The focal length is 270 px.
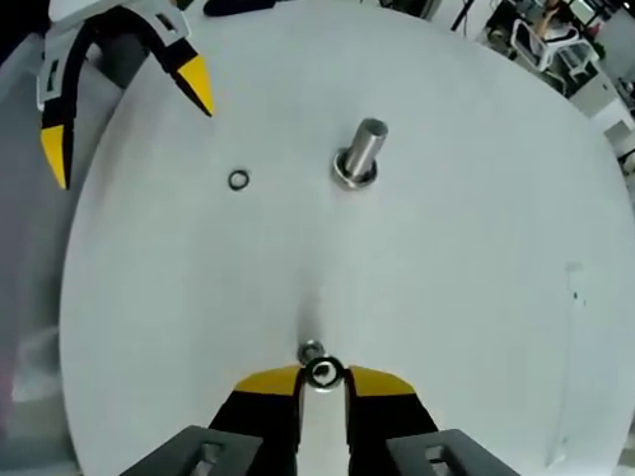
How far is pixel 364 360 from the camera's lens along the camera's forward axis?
0.185 m

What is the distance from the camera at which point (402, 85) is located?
275 mm

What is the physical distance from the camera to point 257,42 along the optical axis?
0.270m

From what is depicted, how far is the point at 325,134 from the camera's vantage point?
0.237m

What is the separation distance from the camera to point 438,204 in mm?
232

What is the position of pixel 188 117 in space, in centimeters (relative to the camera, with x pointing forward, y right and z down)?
(22.6, -12.5, -12.0)

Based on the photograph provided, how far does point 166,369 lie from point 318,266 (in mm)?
143

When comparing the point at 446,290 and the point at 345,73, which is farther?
the point at 345,73

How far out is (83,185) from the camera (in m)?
0.195

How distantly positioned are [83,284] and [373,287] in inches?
9.87

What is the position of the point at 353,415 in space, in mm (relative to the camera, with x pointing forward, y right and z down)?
(77, 12, 60)

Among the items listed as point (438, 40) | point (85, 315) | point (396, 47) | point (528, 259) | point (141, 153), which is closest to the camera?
point (85, 315)

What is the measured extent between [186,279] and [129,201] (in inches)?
3.68

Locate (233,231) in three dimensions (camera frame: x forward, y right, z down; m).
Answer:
(0.200, -0.064, -0.006)

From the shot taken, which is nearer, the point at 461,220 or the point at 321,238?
the point at 321,238

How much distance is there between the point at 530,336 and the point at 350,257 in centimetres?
22.1

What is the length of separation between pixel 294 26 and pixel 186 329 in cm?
38.5

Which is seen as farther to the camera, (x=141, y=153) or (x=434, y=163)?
(x=434, y=163)

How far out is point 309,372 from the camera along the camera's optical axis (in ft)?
0.370

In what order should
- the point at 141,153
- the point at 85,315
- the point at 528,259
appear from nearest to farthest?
the point at 85,315 < the point at 141,153 < the point at 528,259

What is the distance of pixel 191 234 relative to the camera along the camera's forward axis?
0.639ft

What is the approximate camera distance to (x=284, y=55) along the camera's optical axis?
266 millimetres

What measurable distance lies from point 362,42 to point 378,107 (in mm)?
134
